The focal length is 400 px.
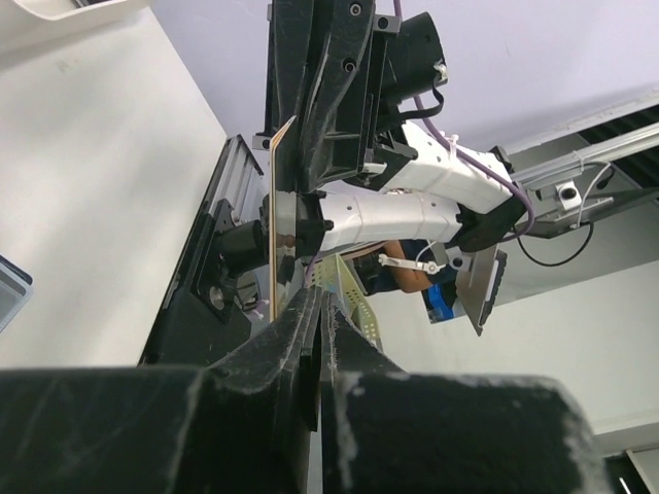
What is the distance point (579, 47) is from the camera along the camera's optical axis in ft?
2.46

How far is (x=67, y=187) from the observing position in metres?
0.33

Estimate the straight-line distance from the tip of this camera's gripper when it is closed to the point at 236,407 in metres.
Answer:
0.10

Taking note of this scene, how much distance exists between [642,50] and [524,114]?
22.4 centimetres

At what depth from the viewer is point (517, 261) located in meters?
3.02

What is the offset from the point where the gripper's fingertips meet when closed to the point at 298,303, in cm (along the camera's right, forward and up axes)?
(-0.6, -2.7, 0.0)

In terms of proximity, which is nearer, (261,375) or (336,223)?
(261,375)

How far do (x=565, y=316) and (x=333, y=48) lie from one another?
2934 mm

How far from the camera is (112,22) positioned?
468mm

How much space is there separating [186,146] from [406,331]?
2.60 m

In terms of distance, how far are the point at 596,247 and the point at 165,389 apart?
3432mm

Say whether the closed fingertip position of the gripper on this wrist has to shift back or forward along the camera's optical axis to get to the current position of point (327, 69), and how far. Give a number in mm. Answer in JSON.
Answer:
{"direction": "forward", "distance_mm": 66}

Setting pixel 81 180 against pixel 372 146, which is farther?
pixel 81 180

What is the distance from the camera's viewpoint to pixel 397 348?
2.89 metres

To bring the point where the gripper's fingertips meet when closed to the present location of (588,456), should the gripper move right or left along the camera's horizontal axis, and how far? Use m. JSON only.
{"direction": "right", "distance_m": 0.024}

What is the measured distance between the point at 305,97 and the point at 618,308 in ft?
9.98

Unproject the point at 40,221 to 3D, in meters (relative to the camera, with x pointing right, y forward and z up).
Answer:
(-0.216, 0.293, 0.021)

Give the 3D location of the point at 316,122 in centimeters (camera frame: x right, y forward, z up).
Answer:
(-0.9, 20.1, 6.4)

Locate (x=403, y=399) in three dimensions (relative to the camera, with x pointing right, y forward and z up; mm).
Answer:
(6, 32, -12)

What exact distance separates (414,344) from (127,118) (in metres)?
2.69

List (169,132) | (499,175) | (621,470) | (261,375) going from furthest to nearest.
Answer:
(621,470) > (169,132) > (499,175) > (261,375)

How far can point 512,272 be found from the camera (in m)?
2.99

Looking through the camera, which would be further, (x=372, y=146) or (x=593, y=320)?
(x=593, y=320)

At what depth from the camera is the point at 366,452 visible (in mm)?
30

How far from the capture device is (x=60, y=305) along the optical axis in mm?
287

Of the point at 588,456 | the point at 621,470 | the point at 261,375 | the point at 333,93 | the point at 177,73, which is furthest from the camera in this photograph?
the point at 621,470

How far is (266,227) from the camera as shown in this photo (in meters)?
0.50
